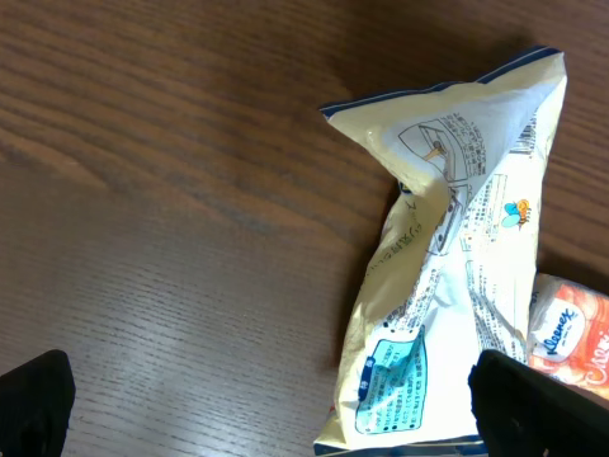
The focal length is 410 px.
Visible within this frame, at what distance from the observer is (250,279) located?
24.7cm

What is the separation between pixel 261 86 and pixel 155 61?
0.206 ft

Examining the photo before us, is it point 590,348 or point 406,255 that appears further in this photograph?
point 590,348

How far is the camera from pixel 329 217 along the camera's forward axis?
0.252 meters

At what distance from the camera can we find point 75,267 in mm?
231

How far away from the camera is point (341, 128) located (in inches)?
7.37

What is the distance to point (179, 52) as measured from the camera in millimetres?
231

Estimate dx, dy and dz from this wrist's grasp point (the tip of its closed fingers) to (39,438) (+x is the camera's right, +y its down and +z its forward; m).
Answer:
(-0.045, 0.010, -0.015)

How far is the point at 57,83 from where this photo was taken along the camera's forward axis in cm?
22.2

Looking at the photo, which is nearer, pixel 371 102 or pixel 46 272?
pixel 371 102

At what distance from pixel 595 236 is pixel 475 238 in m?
0.117

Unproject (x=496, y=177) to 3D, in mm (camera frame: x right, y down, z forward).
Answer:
(95, -26, 213)

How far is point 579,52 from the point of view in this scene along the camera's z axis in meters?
0.268

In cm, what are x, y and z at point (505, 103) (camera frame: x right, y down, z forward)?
(8.8, -5.5, 19.0)

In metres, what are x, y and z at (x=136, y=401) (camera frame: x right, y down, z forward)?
(-0.103, 0.106, 0.242)

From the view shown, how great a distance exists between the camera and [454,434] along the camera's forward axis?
22.1cm

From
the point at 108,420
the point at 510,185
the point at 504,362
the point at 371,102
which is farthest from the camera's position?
the point at 108,420

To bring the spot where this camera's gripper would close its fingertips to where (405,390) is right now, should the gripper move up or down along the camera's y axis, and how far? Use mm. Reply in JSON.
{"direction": "down", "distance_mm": 44}

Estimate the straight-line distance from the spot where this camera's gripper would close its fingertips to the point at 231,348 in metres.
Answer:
0.163

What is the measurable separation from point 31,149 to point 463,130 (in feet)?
0.746

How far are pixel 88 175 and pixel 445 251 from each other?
0.196 meters

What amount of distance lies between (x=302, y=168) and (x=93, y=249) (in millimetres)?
133

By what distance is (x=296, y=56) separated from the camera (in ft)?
0.792

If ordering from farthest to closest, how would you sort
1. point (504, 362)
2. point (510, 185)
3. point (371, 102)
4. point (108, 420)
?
point (108, 420)
point (510, 185)
point (371, 102)
point (504, 362)

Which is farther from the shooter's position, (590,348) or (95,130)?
(590,348)

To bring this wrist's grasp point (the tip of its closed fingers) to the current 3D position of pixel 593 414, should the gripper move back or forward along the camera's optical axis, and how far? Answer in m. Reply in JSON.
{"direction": "back", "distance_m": 0.024}

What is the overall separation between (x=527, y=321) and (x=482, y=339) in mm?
41
